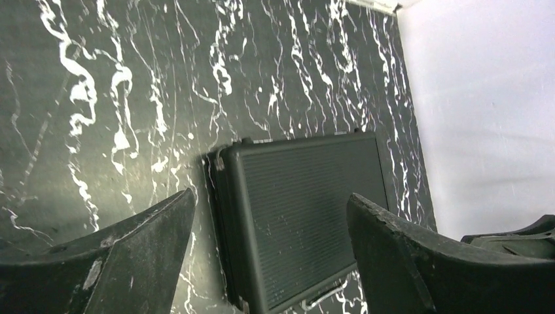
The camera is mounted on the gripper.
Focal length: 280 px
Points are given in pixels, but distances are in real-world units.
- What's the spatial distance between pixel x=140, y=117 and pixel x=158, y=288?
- 265 millimetres
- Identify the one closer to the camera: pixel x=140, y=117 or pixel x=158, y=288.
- Pixel x=158, y=288
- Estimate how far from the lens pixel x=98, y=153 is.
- 294 millimetres
